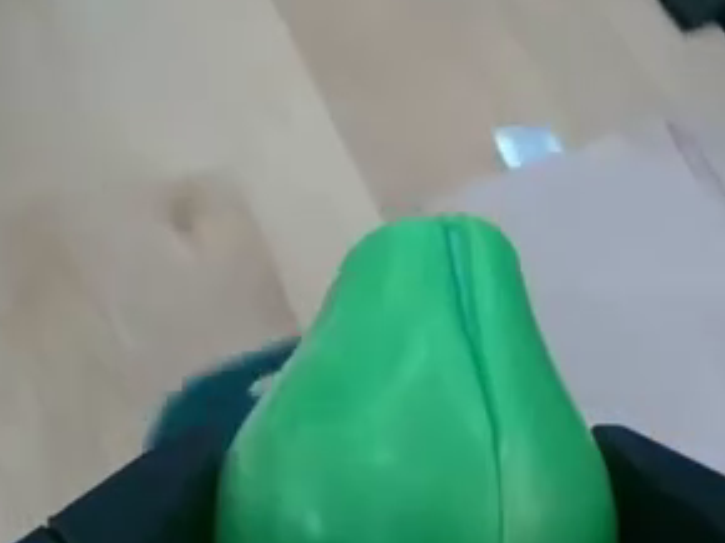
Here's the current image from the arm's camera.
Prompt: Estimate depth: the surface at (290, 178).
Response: 31.9 centimetres

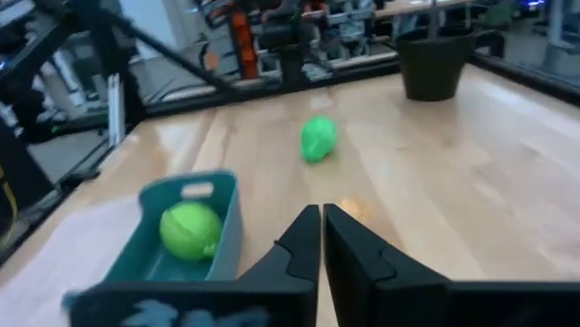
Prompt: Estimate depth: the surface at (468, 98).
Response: 48.7 centimetres

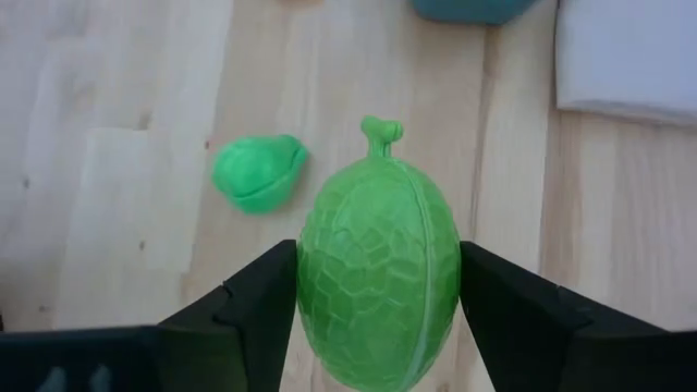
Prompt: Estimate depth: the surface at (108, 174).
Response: 25.1 centimetres

